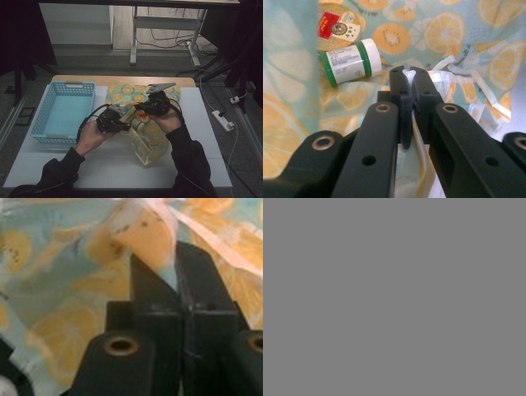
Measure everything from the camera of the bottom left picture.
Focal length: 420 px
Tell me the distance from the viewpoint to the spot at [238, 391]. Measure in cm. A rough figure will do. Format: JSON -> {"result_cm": 7}
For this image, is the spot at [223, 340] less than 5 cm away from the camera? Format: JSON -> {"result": false}
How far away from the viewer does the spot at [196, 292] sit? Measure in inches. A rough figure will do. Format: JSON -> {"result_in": 3}
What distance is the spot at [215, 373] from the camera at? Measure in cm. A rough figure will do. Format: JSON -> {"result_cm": 8}
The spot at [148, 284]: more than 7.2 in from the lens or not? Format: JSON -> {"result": false}
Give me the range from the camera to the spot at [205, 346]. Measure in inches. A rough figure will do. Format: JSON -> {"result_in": 3}
